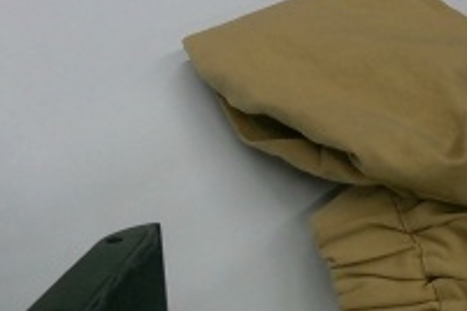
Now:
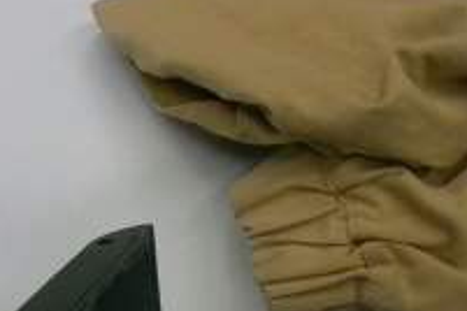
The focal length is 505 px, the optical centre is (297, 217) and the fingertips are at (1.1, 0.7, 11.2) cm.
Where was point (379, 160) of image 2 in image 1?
[451, 205]
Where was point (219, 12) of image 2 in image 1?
[301, 53]
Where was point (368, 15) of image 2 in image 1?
[436, 61]
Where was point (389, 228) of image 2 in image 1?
[459, 268]
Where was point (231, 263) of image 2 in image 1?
[307, 285]
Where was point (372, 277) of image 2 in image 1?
[444, 310]
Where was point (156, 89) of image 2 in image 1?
[242, 122]
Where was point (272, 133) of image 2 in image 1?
[356, 175]
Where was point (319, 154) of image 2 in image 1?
[395, 195]
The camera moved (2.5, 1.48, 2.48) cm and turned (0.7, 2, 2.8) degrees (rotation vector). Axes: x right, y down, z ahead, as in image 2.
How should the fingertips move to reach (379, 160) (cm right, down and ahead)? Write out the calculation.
Match in image 1: (451, 205)
Lens distortion: small
With the camera's turn undone = (451, 205) rotated by (-0.7, -2, -2.8) degrees = (431, 204)
Disparity in x = 431 - 379 = 52 px
Pixels from centre = 431 - 297 = 134 px
Depth = (focal length * move right - pixels from centre * move ahead) / disparity = (505 * 2.5 - 134 * 2.48) / 52 = (1262.5 - 332.32) / 52 = 930.18 / 52 = 17.9 cm
Right of the camera = (x - centre x) * depth / focal length = (379 - 297) * 17.9 / 505 = 2.9 cm
Down from the camera = (y - centre y) * depth / focal length = (160 - 217) * 17.9 / 505 = -2.0 cm
Offset = (right, down, depth) - fingertips = (2.9, -2.0, 17.9) - (1.1, 0.7, 11.2) = (1.8, -2.7, 6.7) cm
Would the fingertips close on that exact spot? no
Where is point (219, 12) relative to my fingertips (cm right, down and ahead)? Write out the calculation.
Match in image 1: (301, 53)
Lens distortion: small
With the camera's turn undone = (301, 53) rotated by (-0.7, -2, -2.8) degrees = (276, 60)
Disparity in x = 276 - 219 = 57 px
Pixels from centre = 276 - 297 = -21 px
Depth = (focal length * move right - pixels from centre * move ahead) / disparity = (505 * 2.5 - (-21) * 2.48) / 57 = (1262.5 - (-52.08)) / 57 = 1314.58 / 57 = 23.1 cm
Right of the camera = (x - centre x) * depth / focal length = (219 - 297) * 23.1 / 505 = -3.6 cm
Down from the camera = (y - centre y) * depth / focal length = (12 - 217) * 23.1 / 505 = -9.4 cm
Offset = (right, down, depth) - fingertips = (-3.6, -9.4, 23.1) - (1.1, 0.7, 11.2) = (-4.7, -10.1, 11.9) cm
Would the fingertips close on that exact spot? no
